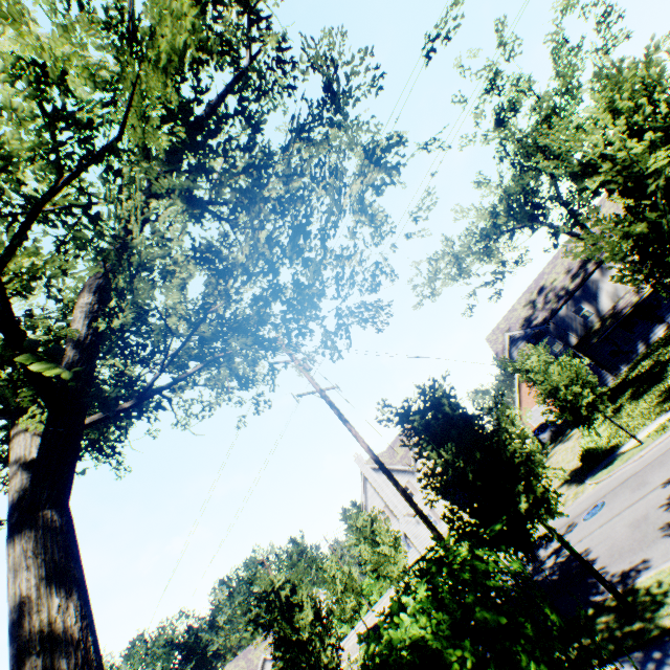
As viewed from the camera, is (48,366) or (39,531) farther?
(39,531)

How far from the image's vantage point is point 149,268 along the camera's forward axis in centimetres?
331

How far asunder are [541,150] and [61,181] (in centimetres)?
2469

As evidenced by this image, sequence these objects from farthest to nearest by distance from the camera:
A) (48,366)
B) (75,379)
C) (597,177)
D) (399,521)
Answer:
(399,521), (597,177), (75,379), (48,366)

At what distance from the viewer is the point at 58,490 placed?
2.95 meters

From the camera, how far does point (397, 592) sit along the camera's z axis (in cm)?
550

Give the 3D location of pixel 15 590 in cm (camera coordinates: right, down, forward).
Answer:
(-229, 183, 240)

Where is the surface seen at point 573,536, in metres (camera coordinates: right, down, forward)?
(8.93, 7.56, 12.56)

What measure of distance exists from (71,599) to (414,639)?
337cm

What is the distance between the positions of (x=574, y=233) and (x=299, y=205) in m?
21.1

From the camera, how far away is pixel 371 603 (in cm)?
5259

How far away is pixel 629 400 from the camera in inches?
815

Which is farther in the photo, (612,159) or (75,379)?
(612,159)

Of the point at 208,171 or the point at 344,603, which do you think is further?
the point at 344,603

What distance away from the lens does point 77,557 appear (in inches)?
108

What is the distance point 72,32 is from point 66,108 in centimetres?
362

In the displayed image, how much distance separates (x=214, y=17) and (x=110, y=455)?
10572 millimetres

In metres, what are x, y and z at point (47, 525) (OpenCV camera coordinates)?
(-2.34, 1.55, 2.73)

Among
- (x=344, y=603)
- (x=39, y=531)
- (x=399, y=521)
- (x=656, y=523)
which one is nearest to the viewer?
(x=39, y=531)

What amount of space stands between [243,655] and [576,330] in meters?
64.6

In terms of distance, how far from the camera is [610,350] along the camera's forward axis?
28.4 meters

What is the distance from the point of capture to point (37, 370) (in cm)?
220

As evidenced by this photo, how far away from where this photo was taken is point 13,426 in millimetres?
4289
